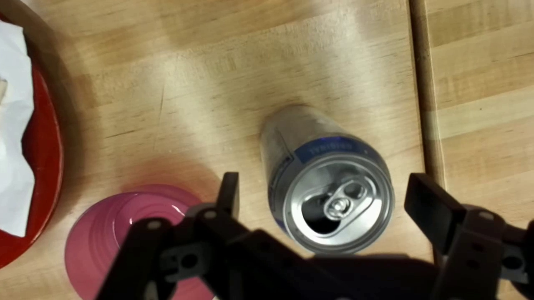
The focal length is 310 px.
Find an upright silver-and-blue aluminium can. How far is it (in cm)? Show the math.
Pixel: (330, 183)
Edges: (267, 188), (388, 169)
Apparent span = √((388 − 267)² + (188 − 169)²) = 122 px
Actual span ≈ 6.2 cm
Distance from the camera = focal length × actual span / apparent span = 310 × 6.2 / 122 = 15.8 cm
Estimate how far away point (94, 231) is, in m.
0.249
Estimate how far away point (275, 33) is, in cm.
23.7
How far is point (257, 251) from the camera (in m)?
0.087
